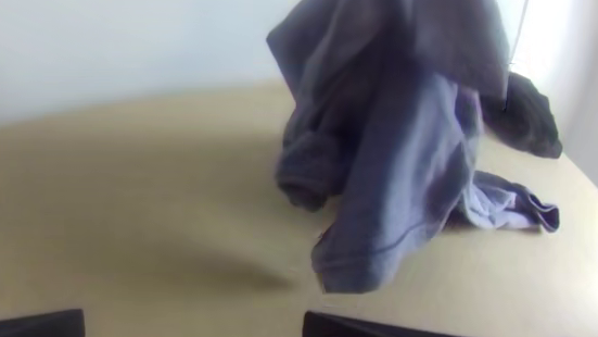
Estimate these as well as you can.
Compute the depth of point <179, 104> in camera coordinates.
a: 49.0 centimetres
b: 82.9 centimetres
a: 49.0 centimetres
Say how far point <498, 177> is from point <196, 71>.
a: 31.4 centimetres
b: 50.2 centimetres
b: 50.2 centimetres
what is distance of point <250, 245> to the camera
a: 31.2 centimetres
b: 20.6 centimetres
a: 31.2 centimetres
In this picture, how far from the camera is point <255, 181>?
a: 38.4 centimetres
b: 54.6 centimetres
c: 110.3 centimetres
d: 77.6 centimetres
a: 38.4 centimetres
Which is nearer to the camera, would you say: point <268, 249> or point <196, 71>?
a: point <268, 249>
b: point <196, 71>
a: point <268, 249>
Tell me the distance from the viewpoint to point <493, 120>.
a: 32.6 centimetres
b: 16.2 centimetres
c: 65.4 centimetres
c: 65.4 centimetres
